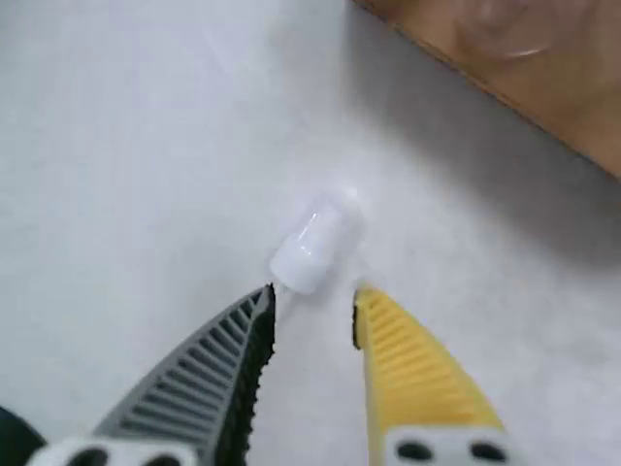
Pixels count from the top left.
Q: how far away is the surface at x=54, y=306 from the camera in this shot
In centimetres, please.
A: 36.5 cm.
Q: Of the surface at x=548, y=407 and the surface at x=106, y=336, which has the smaller depth?
A: The surface at x=548, y=407.
Q: Nearer to camera: the surface at x=470, y=255, or the surface at x=44, y=46?
A: The surface at x=470, y=255.
Q: I want to know how far the surface at x=176, y=324 is from the camera. In centimetres, please.
A: 30.5 cm.
Q: How far off is the surface at x=506, y=349 from whoever took this picture? In centimetres, please.
A: 19.4 cm.
Q: What's the distance between the surface at x=470, y=255 and the surface at x=106, y=336? In centimetres, please.
A: 28.2 cm.
